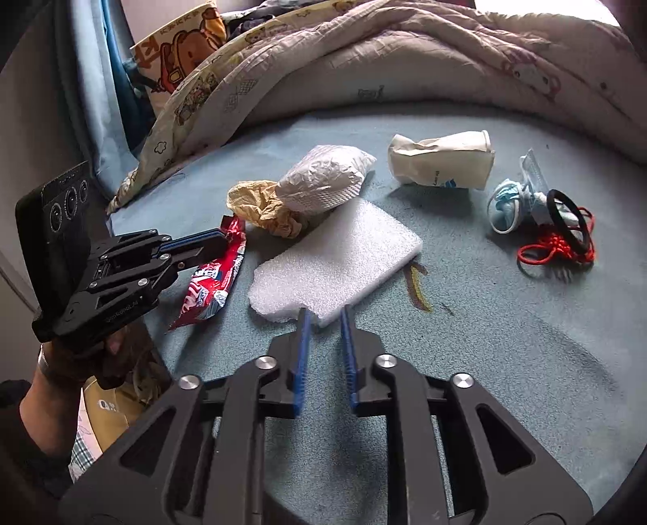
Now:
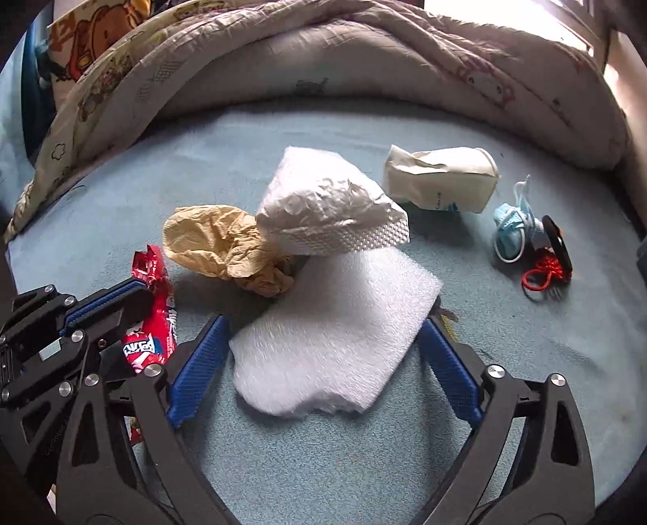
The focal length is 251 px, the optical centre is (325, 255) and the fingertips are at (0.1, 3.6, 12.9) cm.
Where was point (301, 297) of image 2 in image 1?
[307, 241]
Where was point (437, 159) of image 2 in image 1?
[437, 142]
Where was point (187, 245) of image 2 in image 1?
[241, 203]
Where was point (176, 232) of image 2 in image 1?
[237, 195]
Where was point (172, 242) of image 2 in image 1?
[233, 201]
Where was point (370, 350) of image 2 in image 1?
[340, 280]
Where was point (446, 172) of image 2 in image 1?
[436, 151]
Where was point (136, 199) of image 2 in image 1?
[222, 183]
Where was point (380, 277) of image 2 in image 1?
[366, 232]
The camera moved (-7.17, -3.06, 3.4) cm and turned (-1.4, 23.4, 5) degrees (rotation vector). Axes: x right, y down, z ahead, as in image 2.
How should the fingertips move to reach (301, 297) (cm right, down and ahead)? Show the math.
Match in image 1: (307, 241)
Lens distortion: small
With the camera's turn undone = (307, 241) rotated by (1.4, -23.4, -5) degrees = (193, 239)
Shift in x = 193 - 301 = -108 px
Pixels from centre = 193 - 325 = -132 px
Depth = (focal length × move right - pixels from centre × move ahead) / shift = (251 × (-7.17) - (-132) × 3.4) / (-108) = (-1799.67 - (-448.8)) / (-108) = -1350.87 / (-108) = 12.5 cm
Right of the camera = (x - centre x) × depth / focal length = (301 - 325) × 12.5 / 251 = -1.2 cm
Down from the camera = (y - centre y) × depth / focal length = (297 - 255) × 12.5 / 251 = 2.1 cm
Offset = (right, down, depth) - fingertips = (-1.2, 2.1, 12.5) - (0.1, 3.6, 12.9) = (-1.3, -1.5, -0.4) cm
Is that point where the fingertips would close? maybe
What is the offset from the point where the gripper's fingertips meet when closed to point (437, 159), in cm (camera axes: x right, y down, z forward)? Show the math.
Match in image 1: (437, 142)
Lens distortion: noticeable, but triangulation still works here
With the camera's turn undone = (437, 142) rotated by (1.4, -23.4, -5) degrees = (319, 140)
Shift in x = 319 - 437 = -118 px
Pixels from centre = 319 - 325 = -6 px
Depth = (focal length × move right - pixels from centre × move ahead) / shift = (251 × (-7.17) - (-6) × 3.4) / (-118) = (-1799.67 - (-20.4)) / (-118) = -1779.27 / (-118) = 15.1 cm
Right of the camera ≈ 7.7 cm
Down from the camera ≈ -6.6 cm
Offset = (right, down, depth) - fingertips = (7.7, -6.6, 15.1) - (0.1, 3.6, 12.9) = (7.6, -10.2, 2.2) cm
Is that point where the fingertips would close? no
